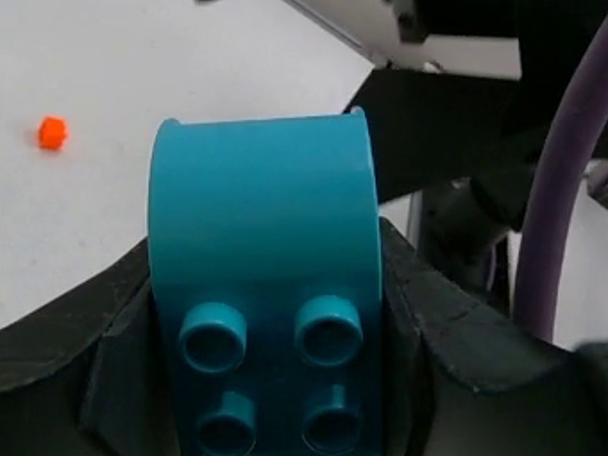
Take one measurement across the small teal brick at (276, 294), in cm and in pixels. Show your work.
Real size ≈ 3.2 cm
Endpoints: (154, 299), (380, 290)
Apparent size = sqrt((380 - 154)^2 + (299 - 290)^2) = 226 px
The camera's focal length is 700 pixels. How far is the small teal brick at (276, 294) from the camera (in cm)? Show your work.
Depth = focal length * real size / apparent size = 700 * 3.2 / 226 = 9.9 cm
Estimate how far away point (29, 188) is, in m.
0.448
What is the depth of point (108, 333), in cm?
8.4
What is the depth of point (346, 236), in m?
0.097
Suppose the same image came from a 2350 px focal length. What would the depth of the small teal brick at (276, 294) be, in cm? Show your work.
Depth = focal length * real size / apparent size = 2350 * 3.2 / 226 = 33.3 cm
